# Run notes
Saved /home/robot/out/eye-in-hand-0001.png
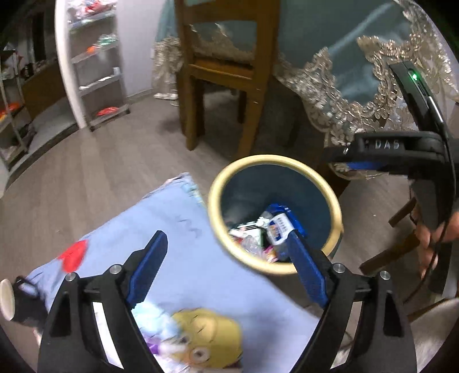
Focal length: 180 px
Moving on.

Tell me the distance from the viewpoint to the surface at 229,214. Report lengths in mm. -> 470
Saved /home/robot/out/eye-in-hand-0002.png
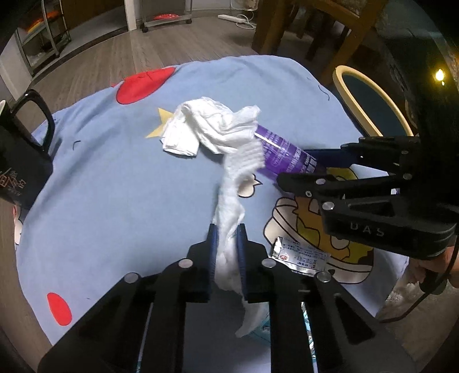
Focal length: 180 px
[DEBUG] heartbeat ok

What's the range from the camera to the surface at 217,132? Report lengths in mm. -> 142
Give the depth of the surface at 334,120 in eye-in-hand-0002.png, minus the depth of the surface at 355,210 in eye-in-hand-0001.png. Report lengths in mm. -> -421
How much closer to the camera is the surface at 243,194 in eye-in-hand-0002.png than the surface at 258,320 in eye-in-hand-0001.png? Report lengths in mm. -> 50
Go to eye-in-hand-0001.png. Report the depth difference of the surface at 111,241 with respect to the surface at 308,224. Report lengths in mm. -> -140
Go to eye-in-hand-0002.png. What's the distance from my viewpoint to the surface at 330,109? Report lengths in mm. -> 208
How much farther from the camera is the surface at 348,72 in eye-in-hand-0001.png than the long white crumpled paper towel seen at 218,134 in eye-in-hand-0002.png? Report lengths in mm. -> 80
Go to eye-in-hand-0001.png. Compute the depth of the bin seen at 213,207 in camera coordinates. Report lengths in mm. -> 299
